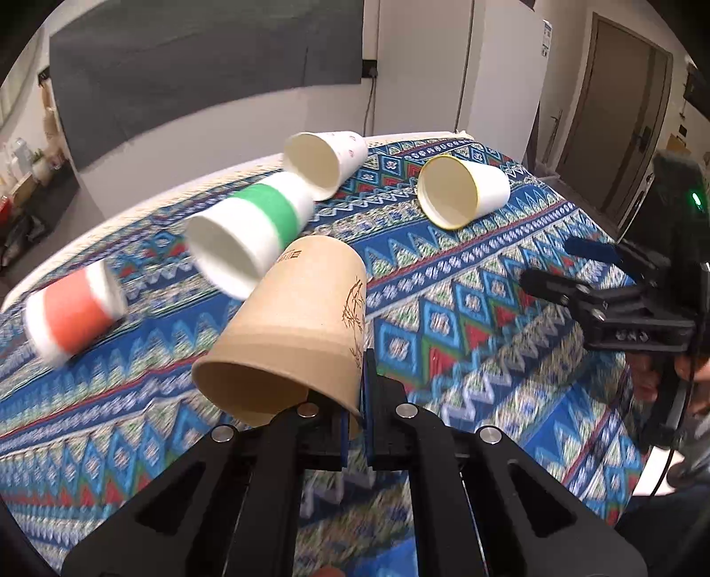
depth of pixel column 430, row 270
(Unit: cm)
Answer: Looks like 22 cm.
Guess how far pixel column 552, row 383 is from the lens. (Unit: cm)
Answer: It's about 16 cm away.
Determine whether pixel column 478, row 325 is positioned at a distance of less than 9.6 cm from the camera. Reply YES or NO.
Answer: NO
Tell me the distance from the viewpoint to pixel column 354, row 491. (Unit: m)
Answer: Roughly 0.12 m from the viewpoint.
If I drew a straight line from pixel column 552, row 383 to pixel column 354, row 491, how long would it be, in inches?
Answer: I'd say 6 in.
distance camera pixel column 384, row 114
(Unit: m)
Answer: Somewhere near 0.97 m.
